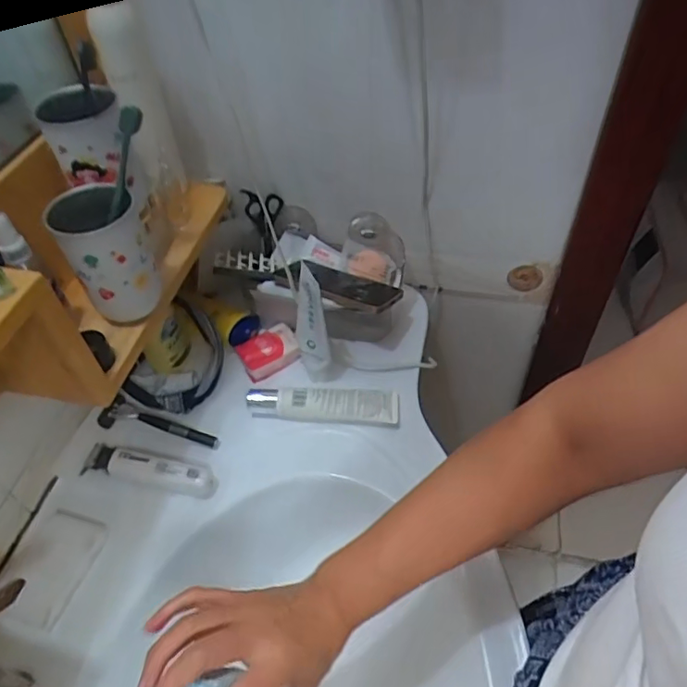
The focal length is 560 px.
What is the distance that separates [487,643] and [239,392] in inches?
15.38

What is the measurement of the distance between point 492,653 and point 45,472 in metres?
0.511

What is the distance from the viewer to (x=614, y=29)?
0.641m

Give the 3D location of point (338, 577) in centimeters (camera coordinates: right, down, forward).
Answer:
(-0.4, 17.4, 41.4)

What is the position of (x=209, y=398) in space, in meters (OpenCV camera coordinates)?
(-0.167, 0.069, 0.697)

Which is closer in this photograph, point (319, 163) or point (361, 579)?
point (361, 579)

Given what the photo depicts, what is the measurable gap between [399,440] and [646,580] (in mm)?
415

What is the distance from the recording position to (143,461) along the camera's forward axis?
0.618 m

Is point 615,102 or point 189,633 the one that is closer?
point 189,633

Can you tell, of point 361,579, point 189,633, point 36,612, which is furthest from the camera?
point 36,612

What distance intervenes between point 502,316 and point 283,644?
0.587 metres

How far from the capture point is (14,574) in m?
0.564

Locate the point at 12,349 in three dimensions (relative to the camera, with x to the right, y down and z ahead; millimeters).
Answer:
(-270, 5, 454)

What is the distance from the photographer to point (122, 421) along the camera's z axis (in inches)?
25.72

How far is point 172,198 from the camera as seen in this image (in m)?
0.655

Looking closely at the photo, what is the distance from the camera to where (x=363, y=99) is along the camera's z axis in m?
0.682

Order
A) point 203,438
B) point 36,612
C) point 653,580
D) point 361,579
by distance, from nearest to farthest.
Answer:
point 653,580
point 361,579
point 36,612
point 203,438

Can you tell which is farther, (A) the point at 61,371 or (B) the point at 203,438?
(B) the point at 203,438

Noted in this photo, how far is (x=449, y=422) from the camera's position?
0.973 meters

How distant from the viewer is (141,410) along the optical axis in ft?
2.211

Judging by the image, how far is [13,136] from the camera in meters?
0.546

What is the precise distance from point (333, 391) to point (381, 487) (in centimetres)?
12.6

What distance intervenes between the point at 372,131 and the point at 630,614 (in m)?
0.634
